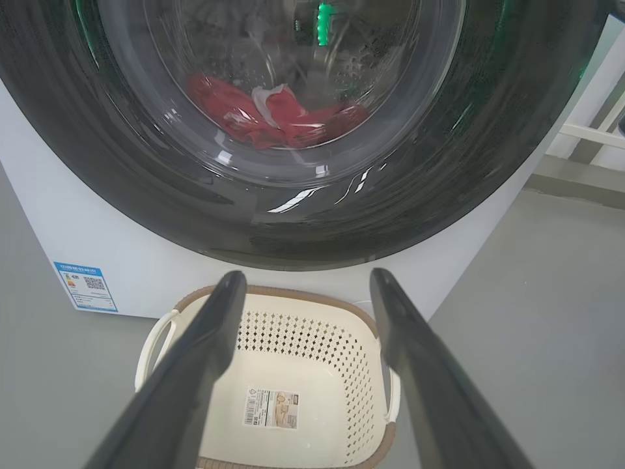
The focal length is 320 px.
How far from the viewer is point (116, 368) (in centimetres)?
48.7

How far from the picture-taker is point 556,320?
2.484 ft

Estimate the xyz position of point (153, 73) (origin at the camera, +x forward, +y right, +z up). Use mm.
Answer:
(312, -155, 156)

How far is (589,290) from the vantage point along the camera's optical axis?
86.7 centimetres

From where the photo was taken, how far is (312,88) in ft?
1.245

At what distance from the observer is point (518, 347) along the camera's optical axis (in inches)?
26.53

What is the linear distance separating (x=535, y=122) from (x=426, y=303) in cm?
31.5

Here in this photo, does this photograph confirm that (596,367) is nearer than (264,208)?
No

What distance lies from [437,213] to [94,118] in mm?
337

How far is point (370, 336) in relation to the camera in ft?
1.497

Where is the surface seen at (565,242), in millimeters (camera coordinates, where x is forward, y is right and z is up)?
(1039, 831, -27)

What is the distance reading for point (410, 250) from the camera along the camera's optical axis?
0.433 meters

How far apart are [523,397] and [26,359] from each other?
0.865m

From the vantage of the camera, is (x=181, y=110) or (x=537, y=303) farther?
(x=537, y=303)

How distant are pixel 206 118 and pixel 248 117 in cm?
5.2

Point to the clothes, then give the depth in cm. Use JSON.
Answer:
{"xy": [275, 120], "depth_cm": 41.0}

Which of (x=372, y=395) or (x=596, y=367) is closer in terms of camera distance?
(x=372, y=395)

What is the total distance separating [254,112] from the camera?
1.347ft
